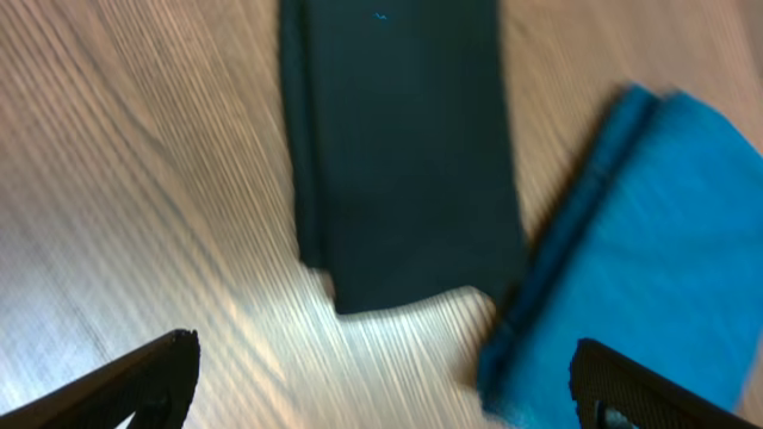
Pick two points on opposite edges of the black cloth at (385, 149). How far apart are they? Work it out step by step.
True size ≈ 14.3 cm
Edge pixels: (292, 159), (507, 137)
Size in the image = √((507 − 292)² + (159 − 137)²) = 216 px
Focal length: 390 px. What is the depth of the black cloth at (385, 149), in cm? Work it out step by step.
Depth = focal length × true size ÷ size in the image = 390 × 14.3 ÷ 216 = 25.8 cm
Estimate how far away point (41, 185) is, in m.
0.217
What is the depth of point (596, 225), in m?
0.279
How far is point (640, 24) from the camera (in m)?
0.348
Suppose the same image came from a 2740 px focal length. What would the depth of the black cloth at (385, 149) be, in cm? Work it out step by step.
Depth = focal length × true size ÷ size in the image = 2740 × 14.3 ÷ 216 = 181.4 cm
